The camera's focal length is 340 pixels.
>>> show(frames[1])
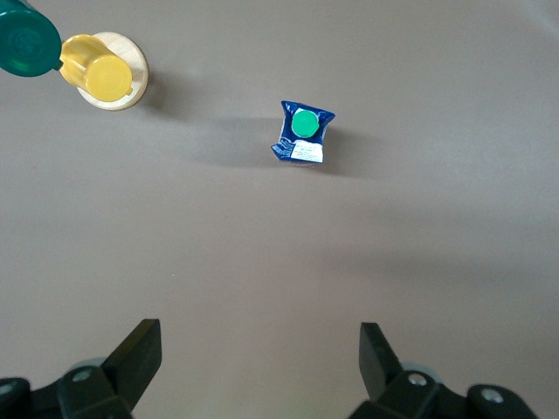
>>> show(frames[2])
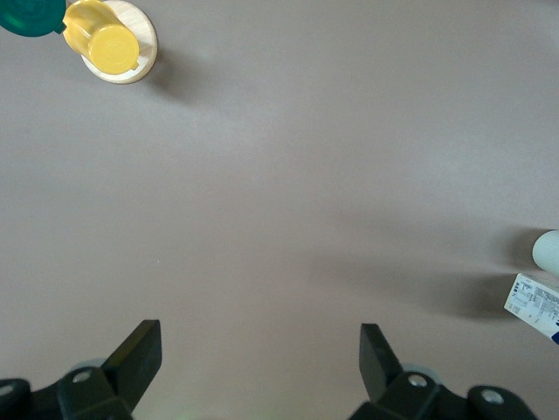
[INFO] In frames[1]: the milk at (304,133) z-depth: 41.0 centimeters
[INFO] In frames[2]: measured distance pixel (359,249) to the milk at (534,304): 30.2 centimeters
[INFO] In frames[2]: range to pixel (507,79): 56.2 centimeters
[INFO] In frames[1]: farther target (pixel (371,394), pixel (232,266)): pixel (232,266)
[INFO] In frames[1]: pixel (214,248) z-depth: 64.7 centimeters
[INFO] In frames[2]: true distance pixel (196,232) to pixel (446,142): 47.3 centimeters
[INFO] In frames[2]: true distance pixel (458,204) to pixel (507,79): 22.1 centimeters
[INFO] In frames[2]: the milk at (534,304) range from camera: 56.6 centimeters
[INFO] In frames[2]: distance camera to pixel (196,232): 62.5 centimeters
